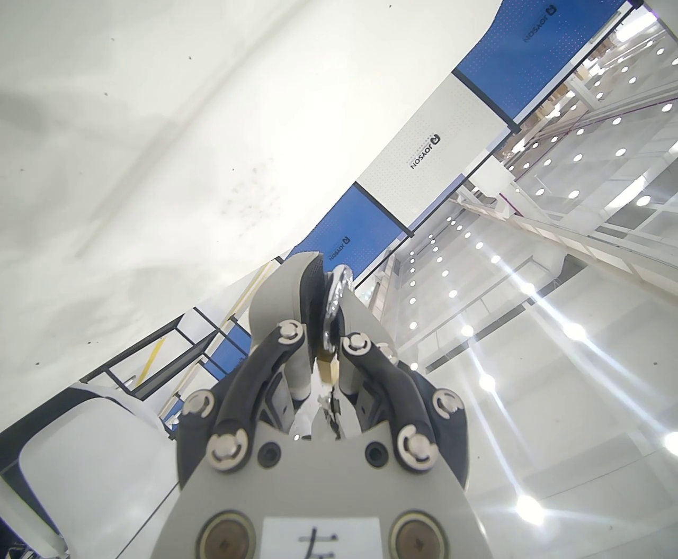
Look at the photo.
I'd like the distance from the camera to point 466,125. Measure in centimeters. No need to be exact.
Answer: Depth: 241 centimeters.
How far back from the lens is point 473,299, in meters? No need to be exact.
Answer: That's 9.11 meters.
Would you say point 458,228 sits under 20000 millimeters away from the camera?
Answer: yes
